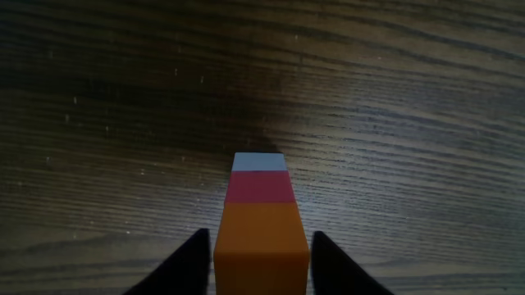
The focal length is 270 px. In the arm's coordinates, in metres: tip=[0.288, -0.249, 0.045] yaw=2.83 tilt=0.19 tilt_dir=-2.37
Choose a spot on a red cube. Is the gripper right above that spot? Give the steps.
Red cube: at (260, 188)
Where the gripper would land: (254, 182)
Error right in the image ≈ 0.002 m
Error up in the image ≈ 0.017 m, ignoring height (the point only appears below the landing spot because of the viewpoint)
Image right, in the arm's axes = (cos(yaw), sin(yaw)) = (cos(2.83), sin(2.83)) = (-0.952, 0.307)
Image up, in the arm's axes = (-sin(yaw), cos(yaw)) = (-0.307, -0.952)
Move = error right * image right + error up * image up = 0.002 * (-0.952, 0.307) + 0.017 * (-0.307, -0.952) = (-0.007, -0.016) m
Goal = tip + move = (0.288, -0.249) + (-0.007, -0.016) = (0.281, -0.265) m
Distance to move = sqrt((-0.007)^2 + (-0.016)^2) = 0.017 m
Lined up (within 0.02 m)? 0.017 < 0.02, so yes
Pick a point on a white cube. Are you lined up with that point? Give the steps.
White cube: at (260, 161)
Where the gripper would land: (254, 182)
Error right in the image ≈ 0.003 m
Error up in the image ≈ 0.018 m
Image right, in the arm's axes = (cos(yaw), sin(yaw)) = (cos(2.83), sin(2.83)) = (-0.952, 0.307)
Image up, in the arm's axes = (-sin(yaw), cos(yaw)) = (-0.307, -0.952)
Move = error right * image right + error up * image up = 0.003 * (-0.952, 0.307) + 0.018 * (-0.307, -0.952) = (-0.008, -0.016) m
Goal = tip + move = (0.288, -0.249) + (-0.008, -0.016) = (0.280, -0.265) m
Distance to move = sqrt((-0.008)^2 + (-0.016)^2) = 0.018 m
Lined up (within 0.02 m)? 0.018 < 0.02, so yes
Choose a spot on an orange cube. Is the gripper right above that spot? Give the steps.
Orange cube: at (261, 238)
Where the gripper would land: (254, 182)
Error right in the image ≈ 0.001 m
Error up in the image ≈ 0.016 m, ignoring height (the point only appears below the landing spot because of the viewpoint)
Image right, in the arm's axes = (cos(yaw), sin(yaw)) = (cos(2.83), sin(2.83)) = (-0.952, 0.307)
Image up, in the arm's axes = (-sin(yaw), cos(yaw)) = (-0.307, -0.952)
Move = error right * image right + error up * image up = 0.001 * (-0.952, 0.307) + 0.016 * (-0.307, -0.952) = (-0.006, -0.015) m
Goal = tip + move = (0.288, -0.249) + (-0.006, -0.015) = (0.282, -0.264) m
Distance to move = sqrt((-0.006)^2 + (-0.015)^2) = 0.016 m
Lined up (within 0.02 m)? 0.016 < 0.02, so yes
